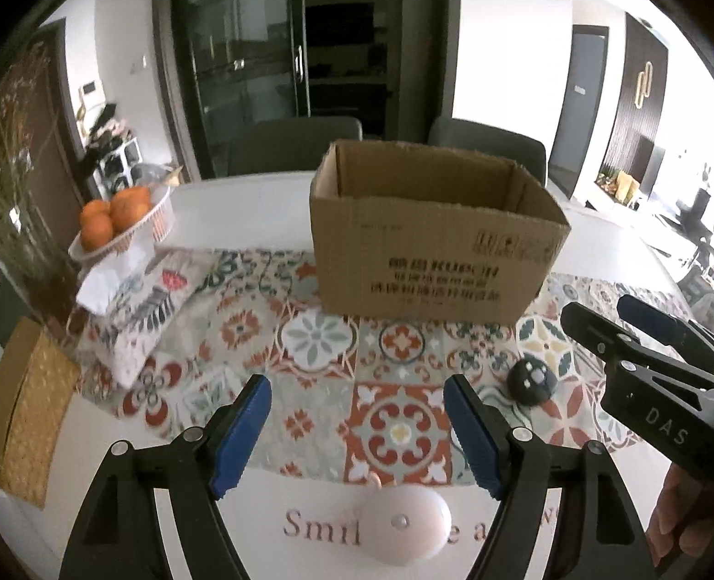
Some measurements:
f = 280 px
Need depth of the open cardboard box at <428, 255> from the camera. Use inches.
~9.3 in

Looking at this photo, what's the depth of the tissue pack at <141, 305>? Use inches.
~10.3 in

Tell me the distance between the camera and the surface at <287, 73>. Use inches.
~43.9 in

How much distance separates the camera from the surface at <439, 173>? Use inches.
~12.5 in

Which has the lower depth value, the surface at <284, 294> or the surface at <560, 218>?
the surface at <560, 218>

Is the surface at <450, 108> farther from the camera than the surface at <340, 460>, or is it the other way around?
the surface at <450, 108>

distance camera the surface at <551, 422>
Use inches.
~8.6 in

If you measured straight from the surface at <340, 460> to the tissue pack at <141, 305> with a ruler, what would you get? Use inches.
~11.0 in

